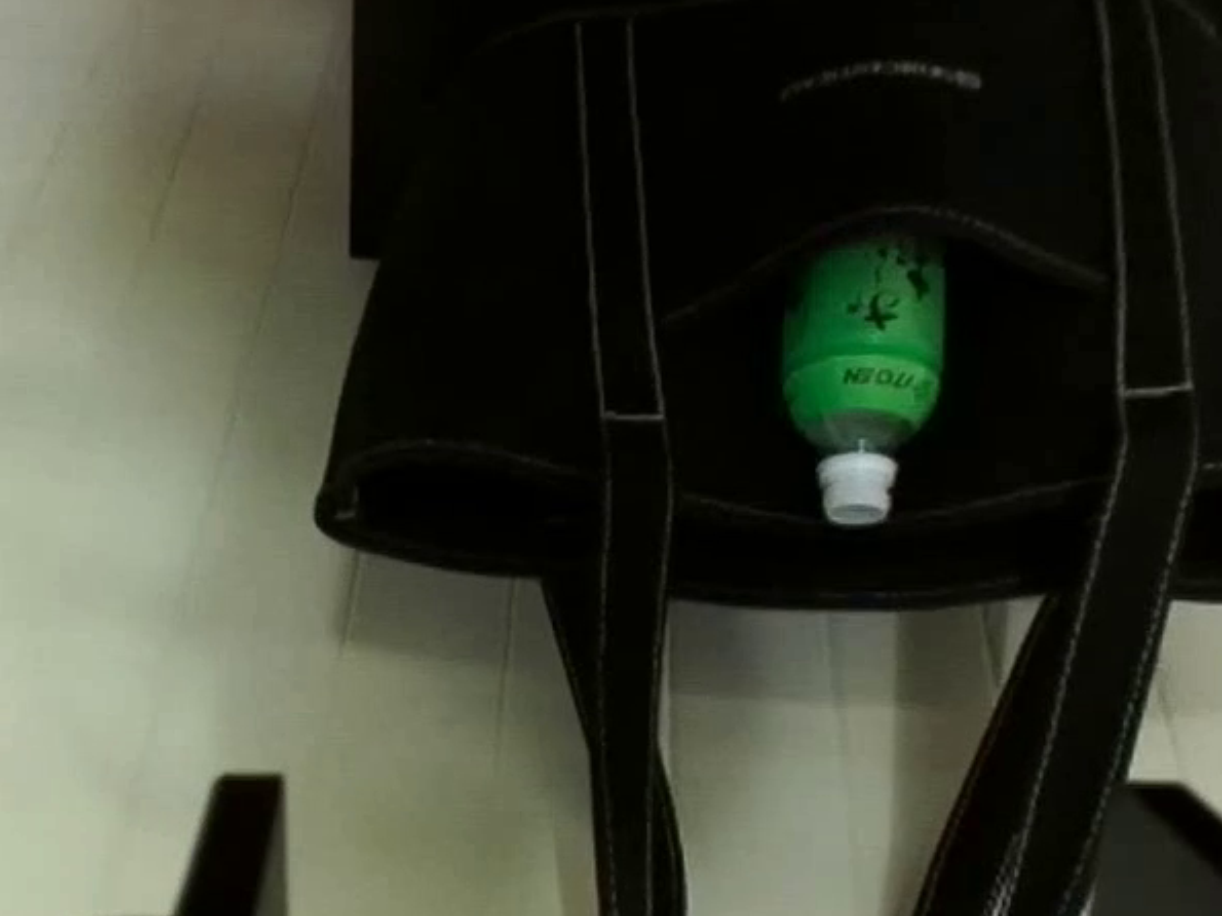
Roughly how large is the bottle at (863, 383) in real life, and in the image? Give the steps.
True span ≈ 11.7 cm
Edge pixels: (863, 237), (863, 524)
Apparent span = 524 − 237 = 287 px
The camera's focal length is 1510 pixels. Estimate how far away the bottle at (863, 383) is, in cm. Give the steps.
Distance = focal length × true span / apparent span = 1510 × 11.7 / 287 = 61.6 cm
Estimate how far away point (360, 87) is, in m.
0.809
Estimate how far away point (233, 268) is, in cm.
97.8
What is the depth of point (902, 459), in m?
0.623
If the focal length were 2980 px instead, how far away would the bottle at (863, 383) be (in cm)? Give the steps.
Distance = focal length × true span / apparent span = 2980 × 11.7 / 287 = 121.5 cm
